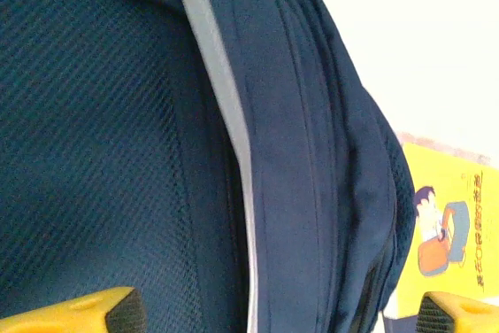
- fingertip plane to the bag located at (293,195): 6.3 cm.
